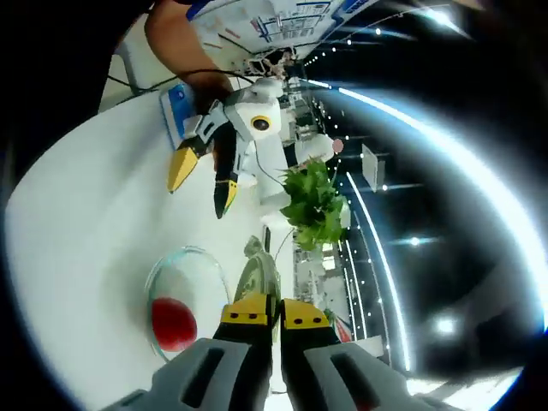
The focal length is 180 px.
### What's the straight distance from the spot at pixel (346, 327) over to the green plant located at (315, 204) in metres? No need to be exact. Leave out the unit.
5.7

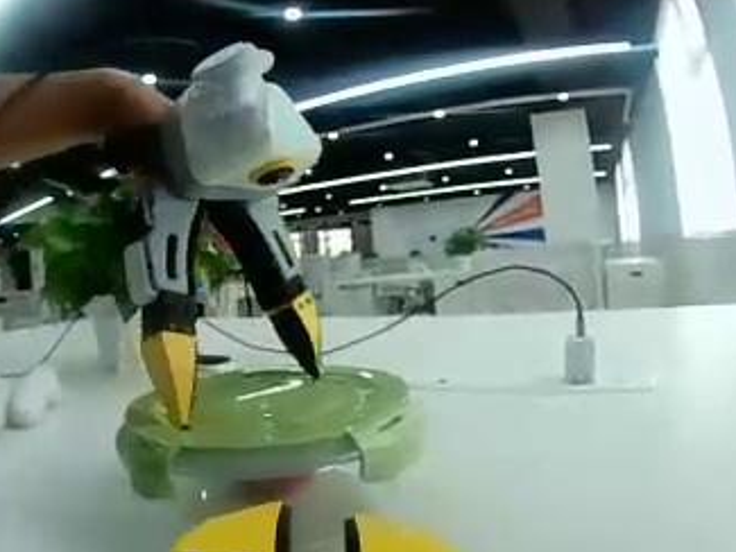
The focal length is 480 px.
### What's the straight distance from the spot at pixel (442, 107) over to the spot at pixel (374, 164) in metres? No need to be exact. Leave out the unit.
1.0

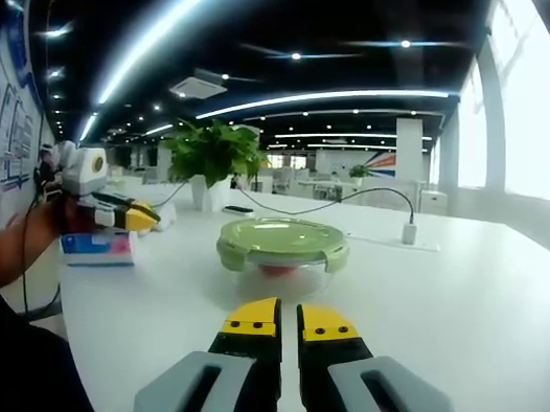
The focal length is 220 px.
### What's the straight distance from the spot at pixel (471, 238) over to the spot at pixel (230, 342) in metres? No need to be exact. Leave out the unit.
0.7

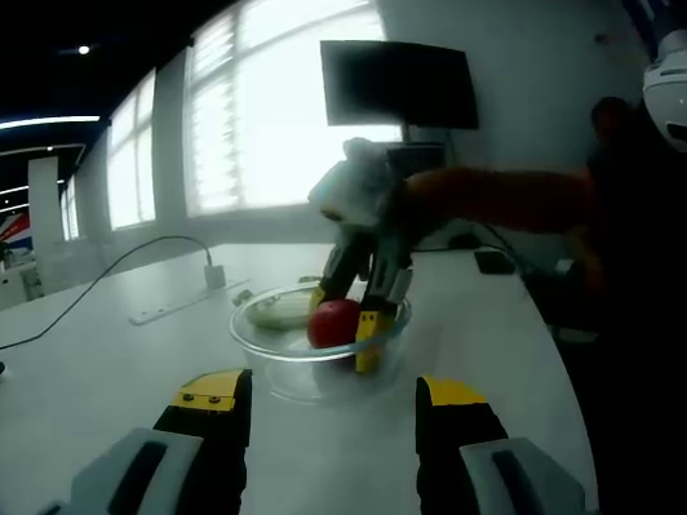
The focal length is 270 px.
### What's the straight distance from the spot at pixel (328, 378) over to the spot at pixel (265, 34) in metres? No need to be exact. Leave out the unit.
2.3

